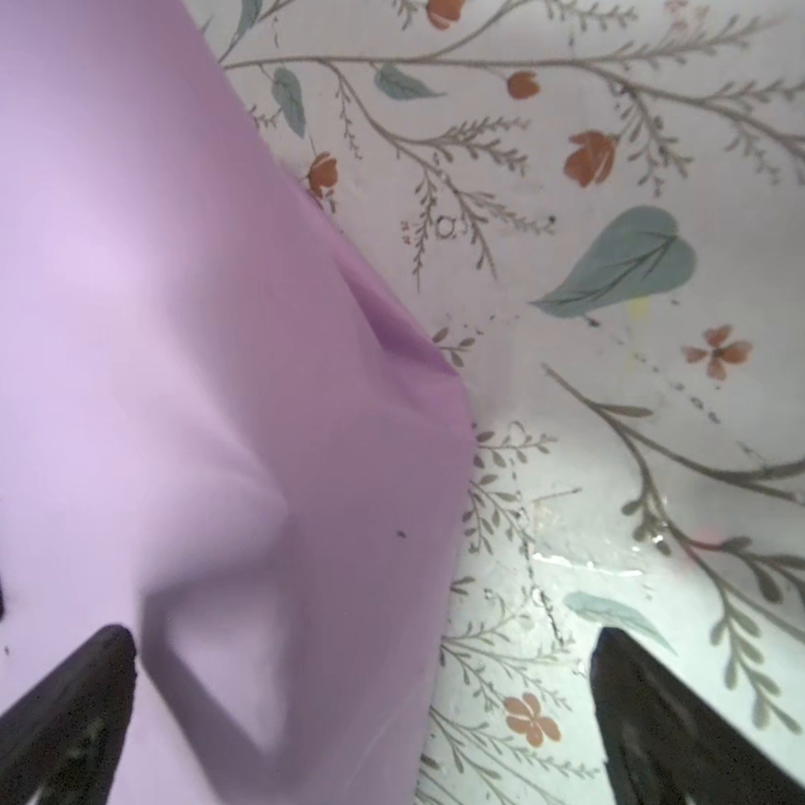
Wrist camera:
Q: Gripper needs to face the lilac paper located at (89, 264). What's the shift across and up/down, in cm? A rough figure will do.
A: Translate 4 centimeters left and 7 centimeters up.
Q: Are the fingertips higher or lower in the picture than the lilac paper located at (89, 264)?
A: The fingertips are lower in the picture.
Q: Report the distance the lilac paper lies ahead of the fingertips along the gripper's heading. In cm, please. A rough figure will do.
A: 1 centimeter.
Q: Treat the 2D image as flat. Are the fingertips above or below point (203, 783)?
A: The fingertips appear above point (203, 783) in the 2D image.
